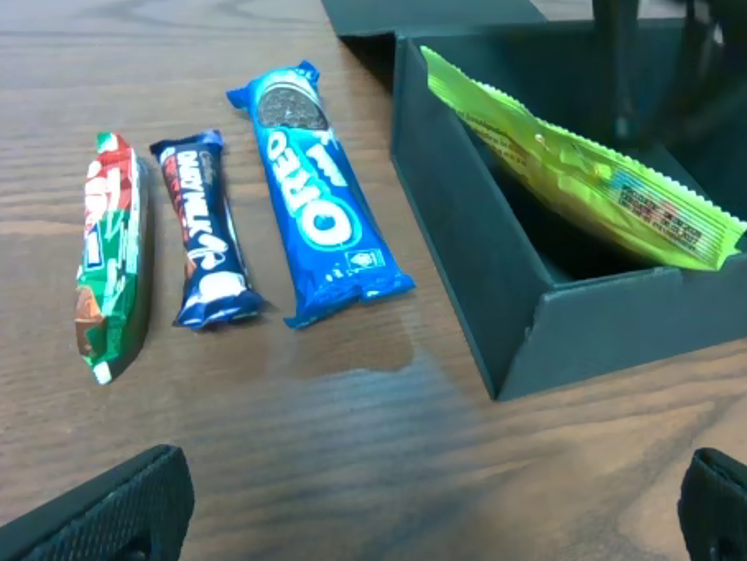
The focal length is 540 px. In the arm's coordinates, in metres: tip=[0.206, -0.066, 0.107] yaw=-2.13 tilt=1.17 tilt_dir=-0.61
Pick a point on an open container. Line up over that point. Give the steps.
Open container: pixel (642, 326)
Spot straight below the gripper: below the image
Offset right in the image ≈ 0.099 m
Offset up in the image ≈ 0.097 m
Image right, in the arm's axes = (cos(yaw), sin(yaw)) = (cos(-2.13), sin(-2.13)) = (-0.531, -0.848)
Image up, in the arm's axes = (-sin(yaw), cos(yaw)) = (0.848, -0.531)
Move = offset right × image right + offset up × image up = 0.099 × (-0.531, -0.848) + 0.097 × (0.848, -0.531) = (0.030, -0.135) m
New position = tip + move = (0.206, -0.066) + (0.030, -0.135) = (0.236, -0.201) m
Length of the move = √(0.030² + (-0.135)²) = 0.138 m
Lined up already (within 0.02 m)? 0.138 ≥ 0.02, so no
